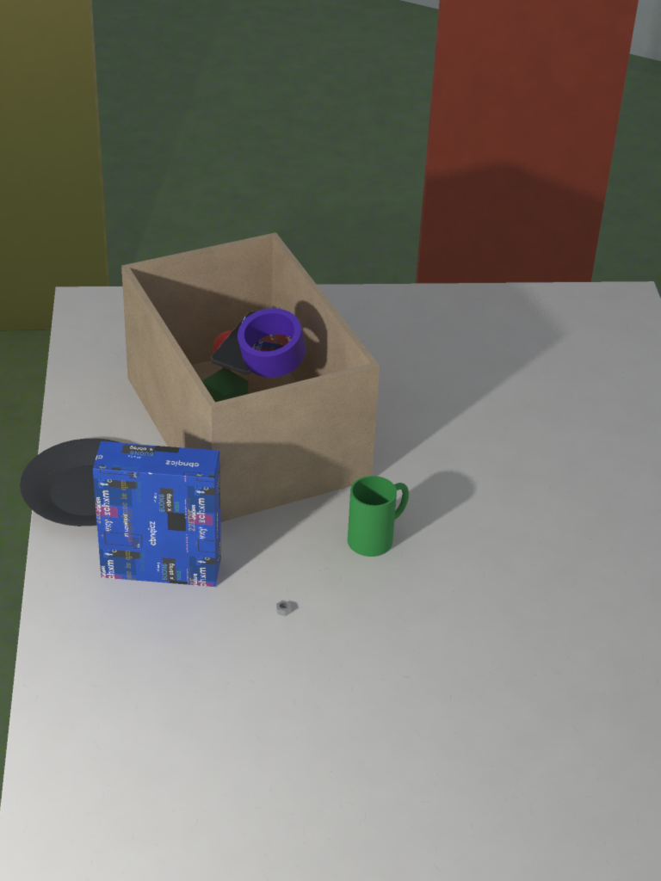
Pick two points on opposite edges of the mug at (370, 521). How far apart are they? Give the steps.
Actual span ≈ 11.5 cm
Opposite edges: (361, 554), (384, 478)
Span in pixels = √((384 − 361)² + (554 − 478)²) = 79 px
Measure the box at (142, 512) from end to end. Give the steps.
Actual span ≈ 16.9 cm
Opposite edges: (96, 509), (219, 518)
Span in pixels = √((219 − 96)² + (518 − 509)²) = 123 px
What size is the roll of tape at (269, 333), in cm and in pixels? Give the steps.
Actual span ≈ 10.5 cm
Opposite edges: (263, 310), (280, 375)
Span in pixels = √((280 − 263)² + (375 − 310)²) = 67 px
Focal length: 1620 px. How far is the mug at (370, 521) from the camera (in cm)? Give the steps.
Distance from the camera = focal length × actual span / span in pixels = 1620 × 11.5 / 79 = 235.8 cm
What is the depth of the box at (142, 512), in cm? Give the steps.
Distance from the camera = focal length × actual span / span in pixels = 1620 × 16.9 / 123 = 222.6 cm
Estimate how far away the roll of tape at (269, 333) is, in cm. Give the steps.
Distance from the camera = focal length × actual span / span in pixels = 1620 × 10.5 / 67 = 253.9 cm
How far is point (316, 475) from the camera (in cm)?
241.4
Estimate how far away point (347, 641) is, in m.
2.214
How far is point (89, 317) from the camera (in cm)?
277.0
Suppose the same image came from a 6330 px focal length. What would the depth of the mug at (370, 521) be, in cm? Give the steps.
Distance from the camera = focal length × actual span / span in pixels = 6330 × 11.5 / 79 = 921.5 cm
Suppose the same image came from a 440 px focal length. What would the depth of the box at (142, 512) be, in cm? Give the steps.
Distance from the camera = focal length × actual span / span in pixels = 440 × 16.9 / 123 = 60.5 cm
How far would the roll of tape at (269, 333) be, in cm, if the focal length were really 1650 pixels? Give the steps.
Distance from the camera = focal length × actual span / span in pixels = 1650 × 10.5 / 67 = 258.6 cm
